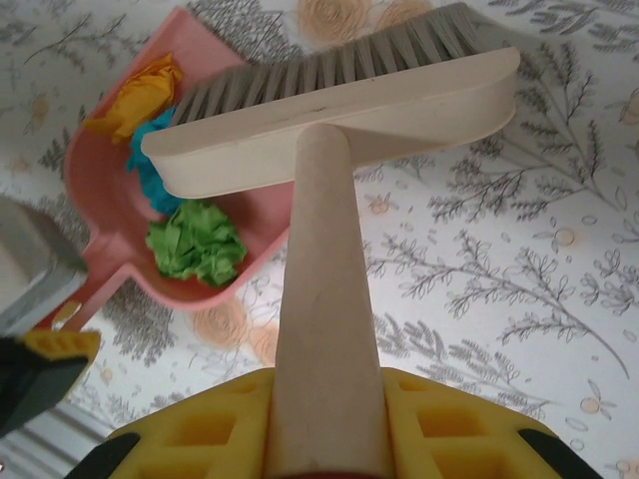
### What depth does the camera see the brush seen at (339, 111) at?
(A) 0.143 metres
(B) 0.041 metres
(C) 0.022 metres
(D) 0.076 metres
A

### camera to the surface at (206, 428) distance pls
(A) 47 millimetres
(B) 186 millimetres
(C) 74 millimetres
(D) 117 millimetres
C

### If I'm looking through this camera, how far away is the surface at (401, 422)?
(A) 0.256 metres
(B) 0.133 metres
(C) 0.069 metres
C

